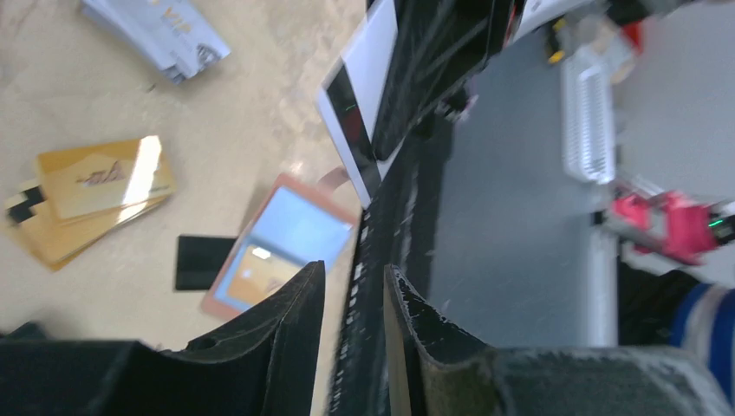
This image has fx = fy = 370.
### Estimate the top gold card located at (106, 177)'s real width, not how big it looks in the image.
I'd put it at 5.4 cm.

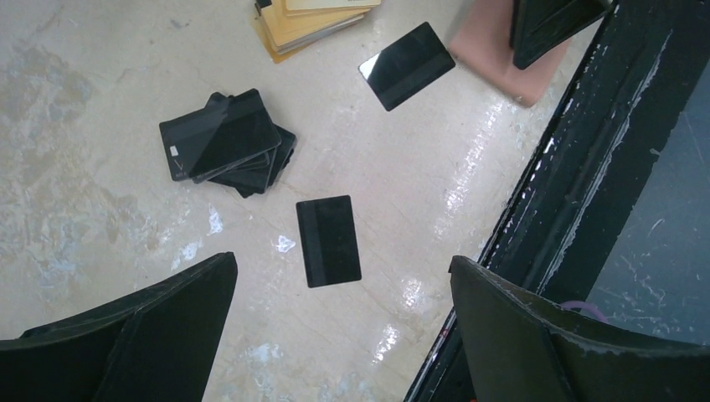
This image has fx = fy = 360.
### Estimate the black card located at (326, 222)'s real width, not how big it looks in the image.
I'd put it at 5.2 cm.

